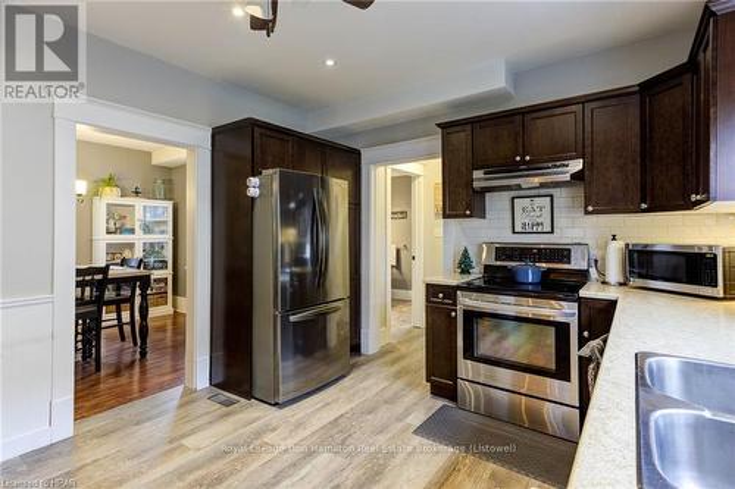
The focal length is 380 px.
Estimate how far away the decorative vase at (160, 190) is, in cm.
623.0
